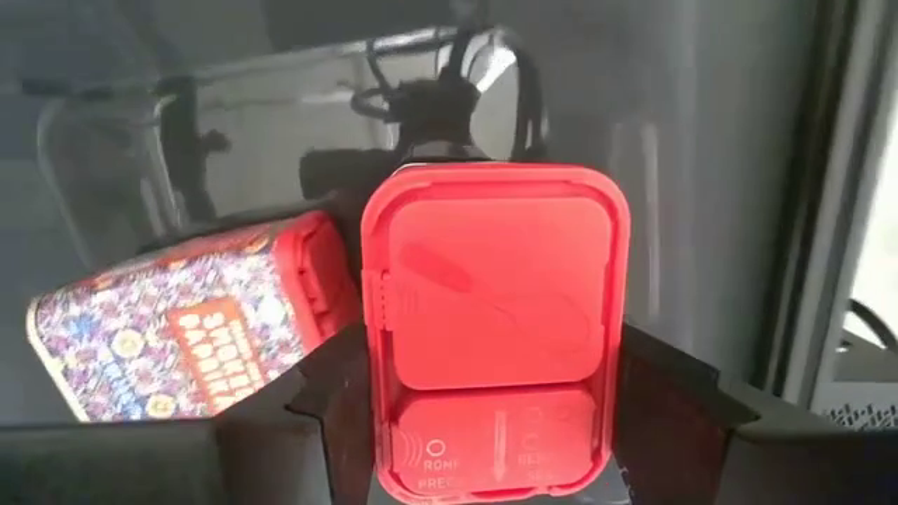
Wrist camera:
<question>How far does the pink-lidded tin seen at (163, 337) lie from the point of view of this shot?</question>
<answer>Around 12.6 centimetres.</answer>
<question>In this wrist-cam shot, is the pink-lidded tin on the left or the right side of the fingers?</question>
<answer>That's left.</answer>
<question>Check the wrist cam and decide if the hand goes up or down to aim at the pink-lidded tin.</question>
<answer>Move the hand down.</answer>
